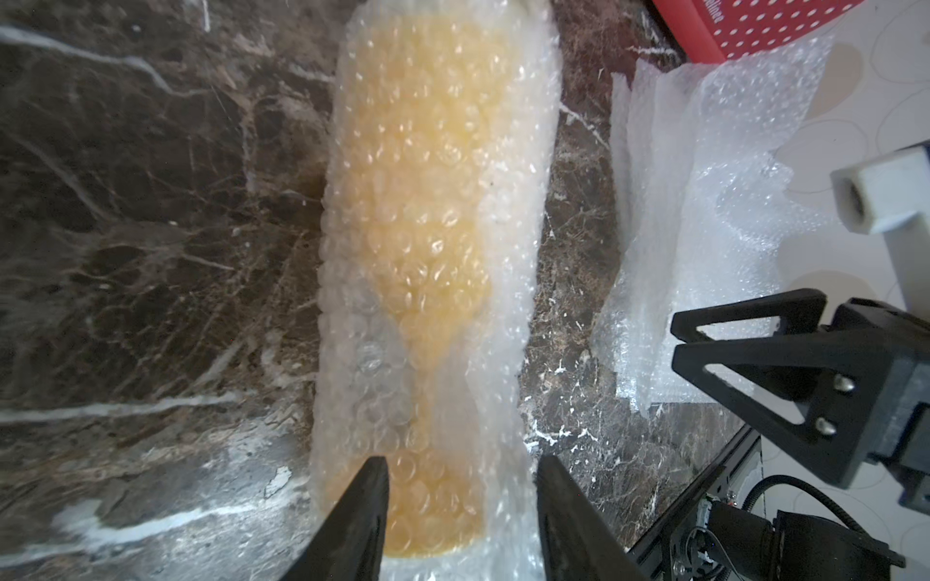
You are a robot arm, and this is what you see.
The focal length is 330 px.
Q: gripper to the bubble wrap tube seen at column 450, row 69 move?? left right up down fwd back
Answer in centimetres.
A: Move the gripper 0.3 cm left, 10.1 cm up and 6.9 cm forward.
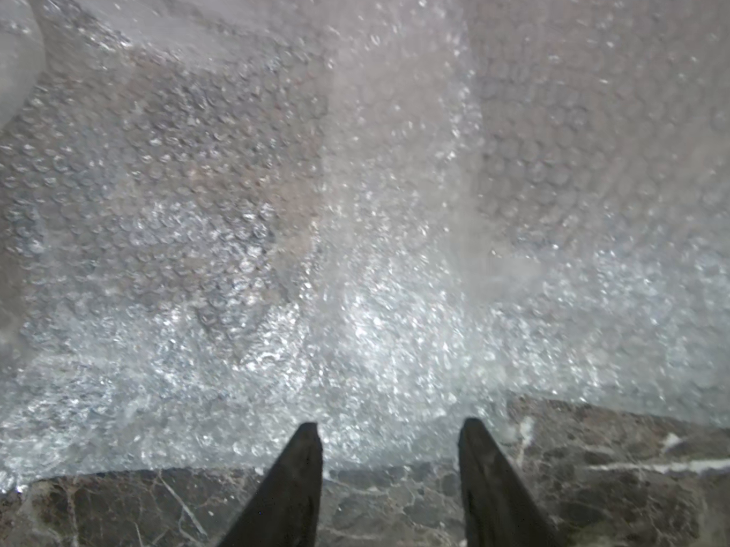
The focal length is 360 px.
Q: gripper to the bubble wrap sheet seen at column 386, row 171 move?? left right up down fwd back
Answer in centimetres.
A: Move the gripper 0.3 cm left, 2.7 cm up and 13.4 cm forward.
